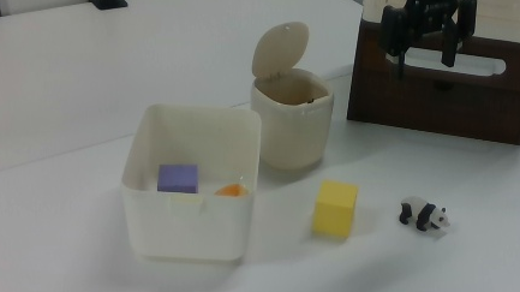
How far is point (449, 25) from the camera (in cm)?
99.9
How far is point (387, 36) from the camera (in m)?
0.987
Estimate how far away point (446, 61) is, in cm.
105.9
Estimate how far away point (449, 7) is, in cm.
99.1
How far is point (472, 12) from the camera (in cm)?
101.4
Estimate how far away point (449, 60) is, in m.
1.051
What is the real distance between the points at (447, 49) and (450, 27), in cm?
5.5
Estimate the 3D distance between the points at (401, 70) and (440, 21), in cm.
8.4
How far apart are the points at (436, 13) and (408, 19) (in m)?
0.038
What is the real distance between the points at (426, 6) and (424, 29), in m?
0.030
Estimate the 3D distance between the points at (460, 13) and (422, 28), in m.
0.087
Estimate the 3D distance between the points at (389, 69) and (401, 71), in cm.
1.8
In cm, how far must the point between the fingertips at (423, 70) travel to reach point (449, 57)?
4.5
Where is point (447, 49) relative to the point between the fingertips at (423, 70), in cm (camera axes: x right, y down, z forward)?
3.6, -3.0, 1.0
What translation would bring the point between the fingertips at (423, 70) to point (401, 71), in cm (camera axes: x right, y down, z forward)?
-3.5, 0.5, -3.5
